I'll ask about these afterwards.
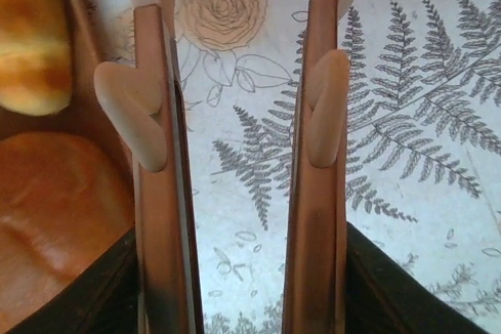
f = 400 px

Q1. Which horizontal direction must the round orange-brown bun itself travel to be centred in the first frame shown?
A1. right

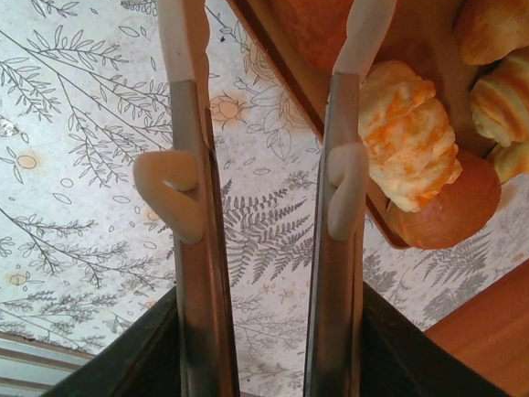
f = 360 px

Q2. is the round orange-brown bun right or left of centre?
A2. right

